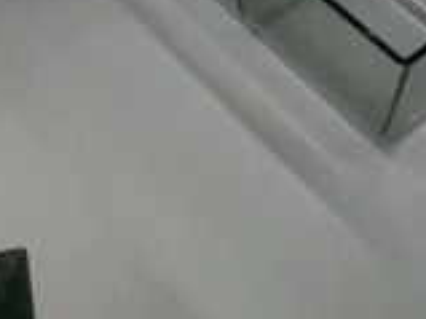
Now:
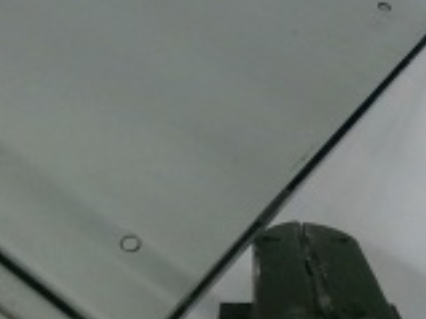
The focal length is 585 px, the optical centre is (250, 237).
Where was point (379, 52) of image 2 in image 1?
out of view
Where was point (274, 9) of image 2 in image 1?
out of view
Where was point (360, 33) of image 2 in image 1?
out of view
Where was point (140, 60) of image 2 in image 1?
out of view
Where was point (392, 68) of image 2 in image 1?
out of view
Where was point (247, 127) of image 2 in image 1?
out of view
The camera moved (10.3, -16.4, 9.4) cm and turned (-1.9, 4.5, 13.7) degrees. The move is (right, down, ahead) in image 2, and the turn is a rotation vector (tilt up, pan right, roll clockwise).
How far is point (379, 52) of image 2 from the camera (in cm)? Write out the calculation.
Same point in image 1: out of view, so can't triangulate
Depth ≈ 14.2 cm
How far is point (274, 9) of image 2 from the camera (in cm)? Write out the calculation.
Same point in image 1: out of view, so can't triangulate
Depth ≈ 14.8 cm
